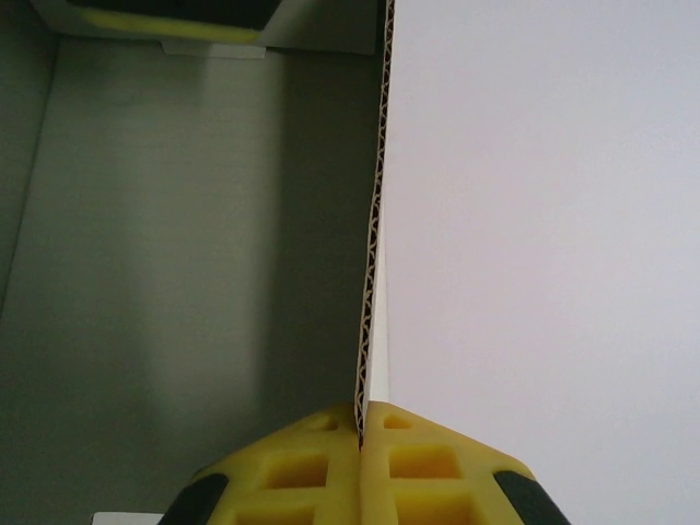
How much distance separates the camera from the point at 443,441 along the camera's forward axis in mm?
72

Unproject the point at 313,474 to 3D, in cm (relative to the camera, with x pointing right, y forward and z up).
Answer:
(-0.7, 7.2, -3.6)

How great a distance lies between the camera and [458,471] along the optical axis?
6.5 centimetres

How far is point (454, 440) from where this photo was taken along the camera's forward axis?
72mm

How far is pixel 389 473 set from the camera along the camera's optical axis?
0.223 feet

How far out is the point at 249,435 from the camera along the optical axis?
134 millimetres

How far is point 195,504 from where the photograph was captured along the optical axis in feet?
0.187

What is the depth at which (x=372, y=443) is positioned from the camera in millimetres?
72

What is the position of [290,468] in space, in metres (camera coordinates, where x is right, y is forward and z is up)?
(-0.010, 0.072, -0.035)

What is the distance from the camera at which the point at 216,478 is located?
63 millimetres

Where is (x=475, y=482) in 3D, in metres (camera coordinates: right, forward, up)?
(0.018, 0.061, -0.032)

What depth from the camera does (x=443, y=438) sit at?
73 mm
